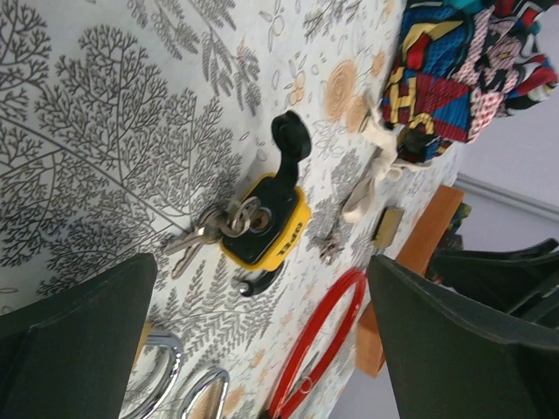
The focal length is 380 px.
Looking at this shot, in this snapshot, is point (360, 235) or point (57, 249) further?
point (360, 235)

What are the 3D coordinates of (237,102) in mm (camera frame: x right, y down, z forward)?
(-19, -47, 166)

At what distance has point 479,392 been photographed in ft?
0.24

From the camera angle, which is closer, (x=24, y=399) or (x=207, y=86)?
(x=24, y=399)

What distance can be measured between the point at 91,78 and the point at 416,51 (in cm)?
24.0

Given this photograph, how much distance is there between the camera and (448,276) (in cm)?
38.1

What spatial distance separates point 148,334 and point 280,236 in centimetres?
7.8

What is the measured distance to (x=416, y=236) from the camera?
0.70 meters

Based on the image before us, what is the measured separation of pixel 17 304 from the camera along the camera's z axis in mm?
116

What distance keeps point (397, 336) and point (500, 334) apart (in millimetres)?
47

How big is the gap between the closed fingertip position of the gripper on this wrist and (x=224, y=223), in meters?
0.04

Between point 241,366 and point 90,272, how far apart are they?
0.621ft

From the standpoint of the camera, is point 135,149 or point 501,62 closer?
point 135,149

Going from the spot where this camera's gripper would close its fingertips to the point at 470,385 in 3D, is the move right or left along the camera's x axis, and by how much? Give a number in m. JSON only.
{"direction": "right", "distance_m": 0.046}

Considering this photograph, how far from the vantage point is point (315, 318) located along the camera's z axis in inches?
15.22

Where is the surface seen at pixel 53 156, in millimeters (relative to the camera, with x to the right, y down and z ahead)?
(-67, -16, 108)

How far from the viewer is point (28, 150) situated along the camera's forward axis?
0.10m

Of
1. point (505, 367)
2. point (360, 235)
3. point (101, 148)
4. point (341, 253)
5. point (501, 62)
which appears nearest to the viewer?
point (505, 367)

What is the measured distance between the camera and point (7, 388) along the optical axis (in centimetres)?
6.3

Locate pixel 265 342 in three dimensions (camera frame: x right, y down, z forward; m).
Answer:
(-0.012, 0.112, 0.314)

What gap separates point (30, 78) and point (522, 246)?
1.04 metres

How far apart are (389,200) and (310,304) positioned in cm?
18.3

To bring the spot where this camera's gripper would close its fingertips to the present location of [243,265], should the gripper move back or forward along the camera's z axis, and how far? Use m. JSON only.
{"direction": "forward", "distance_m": 0.038}

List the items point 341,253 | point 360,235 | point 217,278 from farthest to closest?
point 360,235, point 341,253, point 217,278

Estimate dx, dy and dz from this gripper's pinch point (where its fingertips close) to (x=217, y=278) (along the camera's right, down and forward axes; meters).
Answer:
(-0.028, 0.018, 0.061)

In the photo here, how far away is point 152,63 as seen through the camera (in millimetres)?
123

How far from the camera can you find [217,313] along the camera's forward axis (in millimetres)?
226
